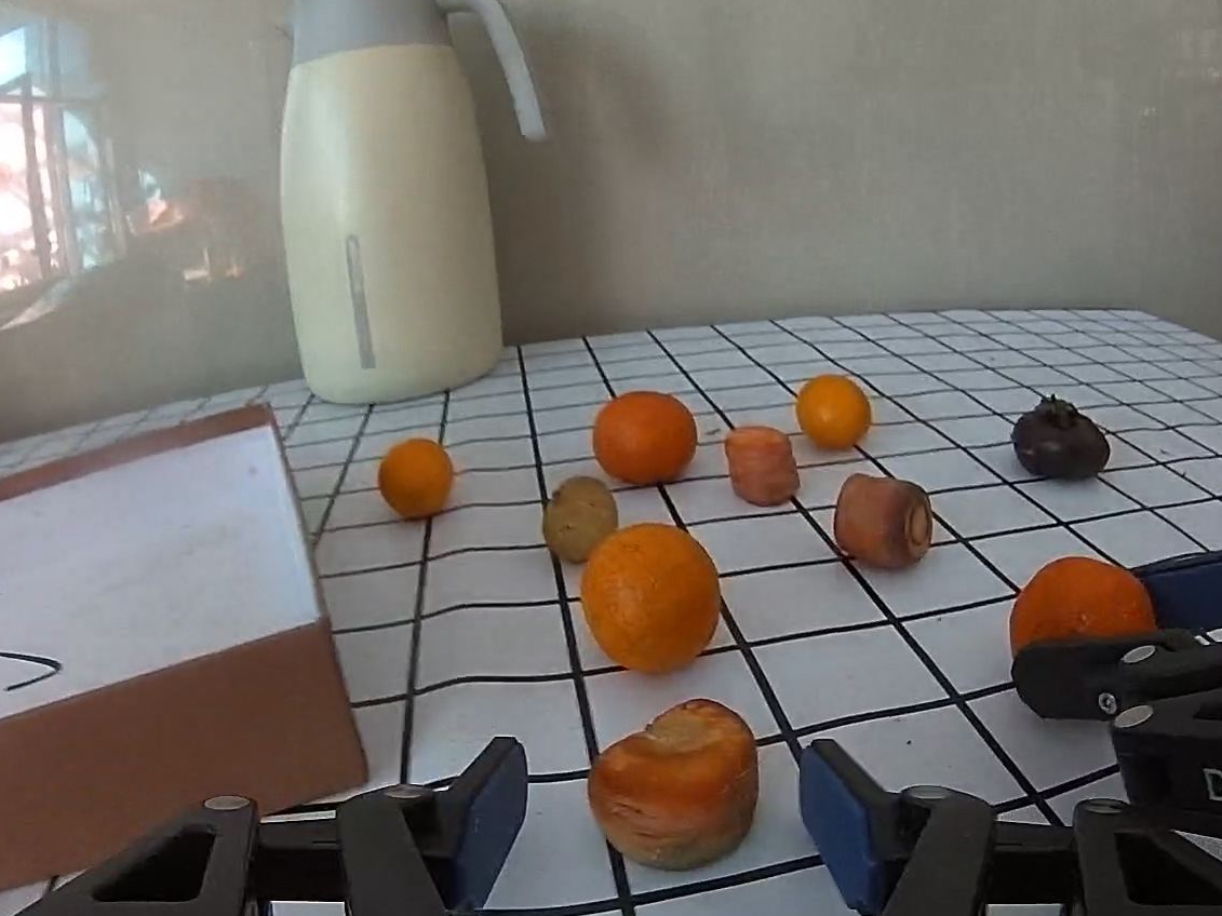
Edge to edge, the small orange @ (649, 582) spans 4 centimetres.
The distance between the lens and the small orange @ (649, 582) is 20 centimetres.
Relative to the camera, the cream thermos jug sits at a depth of 41 centimetres.
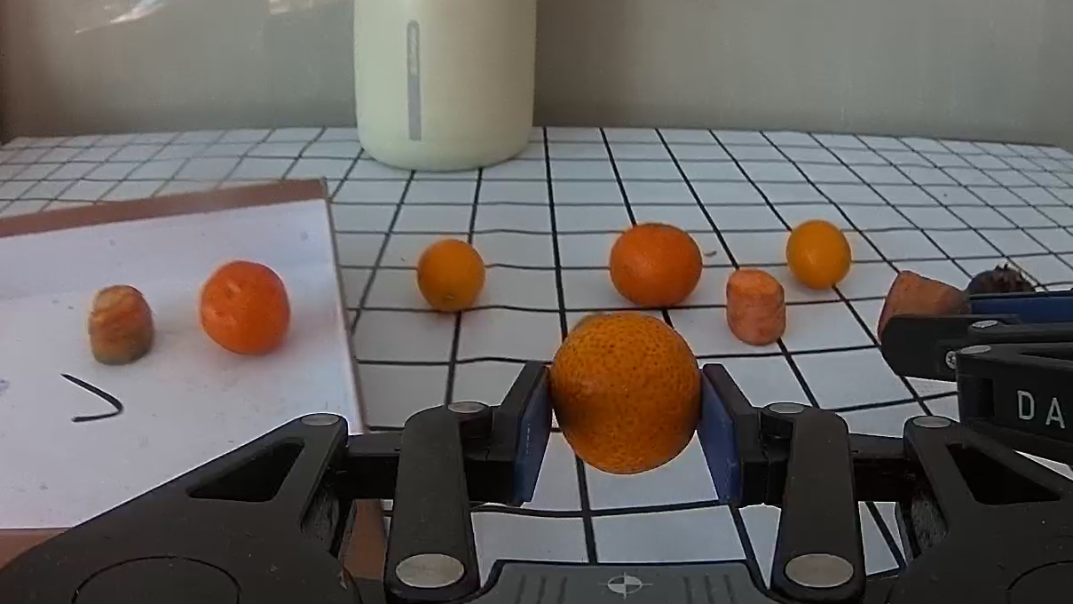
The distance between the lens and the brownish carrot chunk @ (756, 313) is 28 centimetres.
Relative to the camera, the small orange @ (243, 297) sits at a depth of 23 centimetres.
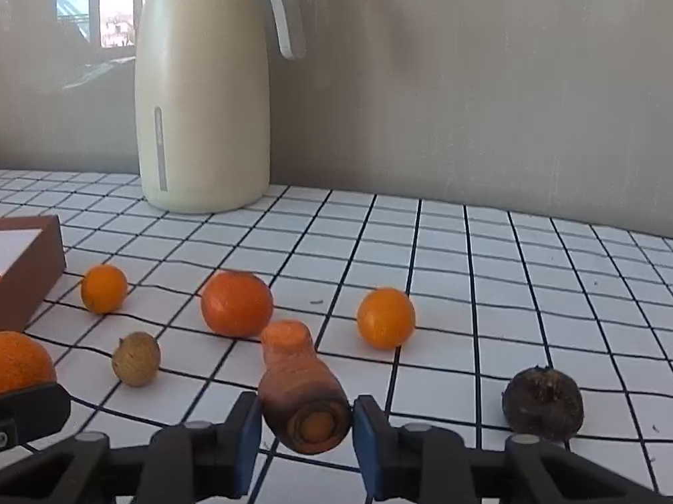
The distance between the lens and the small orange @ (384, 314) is 28 centimetres.
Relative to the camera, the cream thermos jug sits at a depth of 42 centimetres.
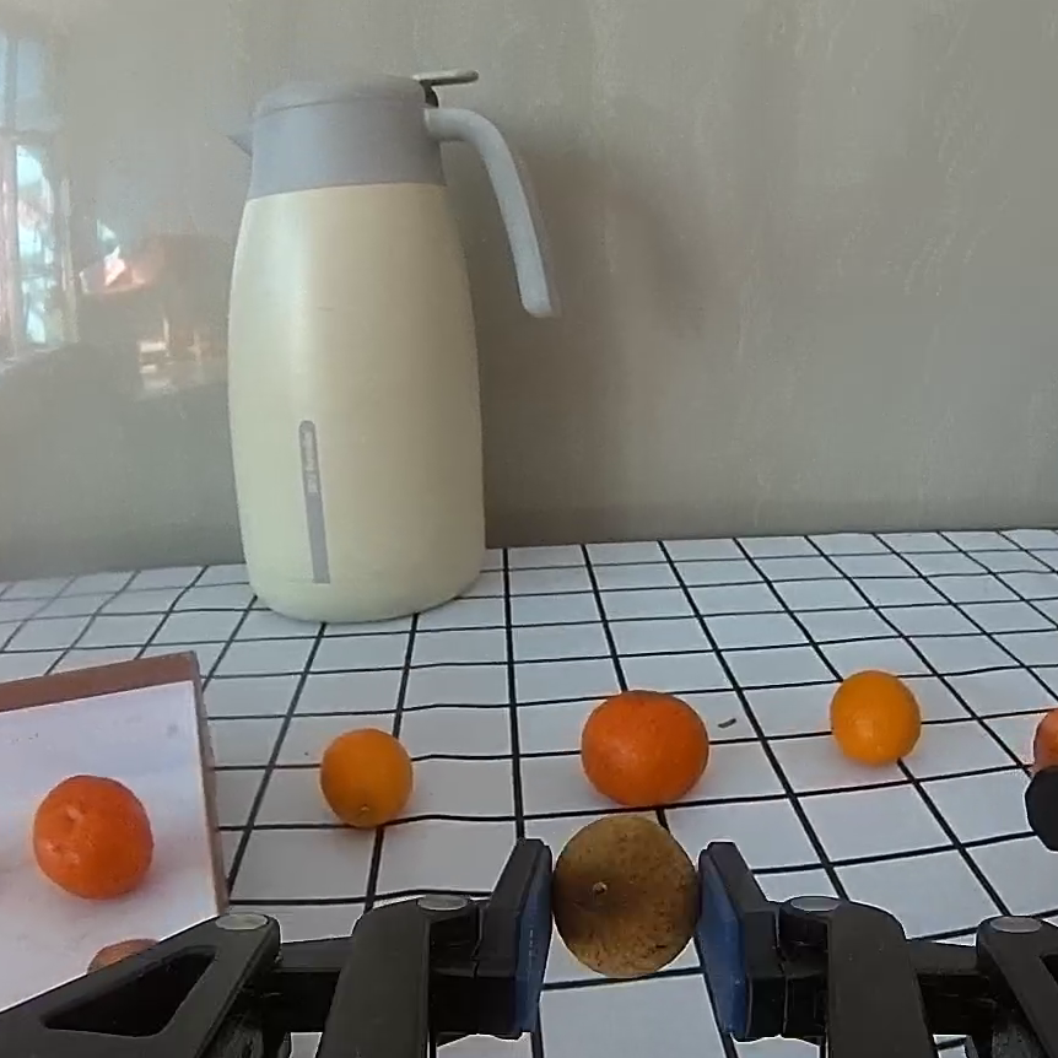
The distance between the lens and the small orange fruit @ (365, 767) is 29 centimetres.
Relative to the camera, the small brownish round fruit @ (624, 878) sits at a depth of 14 centimetres.
